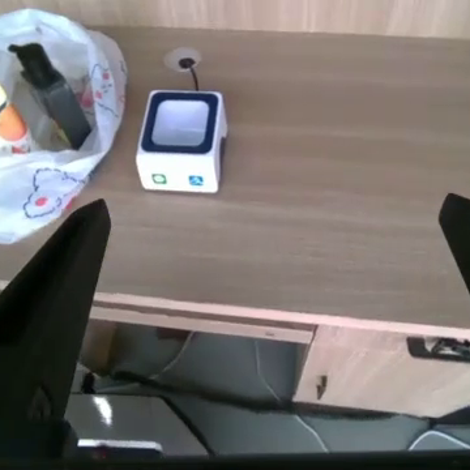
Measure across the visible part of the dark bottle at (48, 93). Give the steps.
Real size ≈ 4.1 cm
Edge pixels: (38, 101), (66, 82)
Apparent size = √((66 - 38)² + (101 - 82)²) = 34 px
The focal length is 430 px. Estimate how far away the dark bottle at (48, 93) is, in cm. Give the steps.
Distance = focal length · real size / apparent size = 430 · 4.1 / 34 = 51.9 cm
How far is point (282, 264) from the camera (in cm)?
47.9
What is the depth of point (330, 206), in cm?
51.6
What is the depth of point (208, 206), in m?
0.524
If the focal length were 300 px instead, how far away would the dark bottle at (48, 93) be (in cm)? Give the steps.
Distance = focal length · real size / apparent size = 300 · 4.1 / 34 = 36.2 cm
